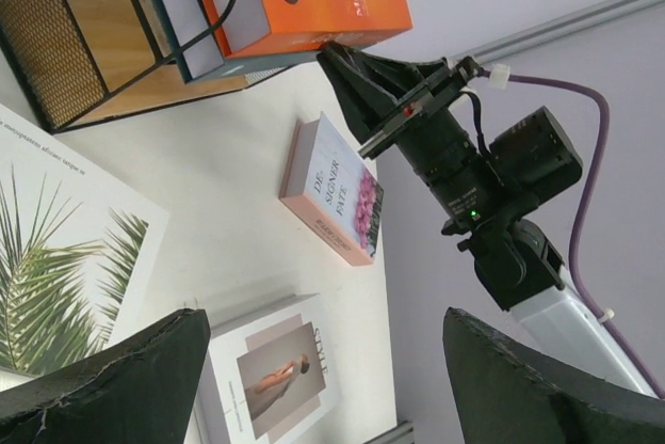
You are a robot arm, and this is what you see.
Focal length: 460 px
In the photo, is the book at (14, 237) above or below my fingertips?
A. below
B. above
B.
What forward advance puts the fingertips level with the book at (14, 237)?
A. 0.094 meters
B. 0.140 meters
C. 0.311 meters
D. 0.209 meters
B.
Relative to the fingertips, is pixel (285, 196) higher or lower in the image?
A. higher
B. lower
A.
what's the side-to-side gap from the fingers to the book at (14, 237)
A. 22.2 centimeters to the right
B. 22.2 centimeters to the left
B.
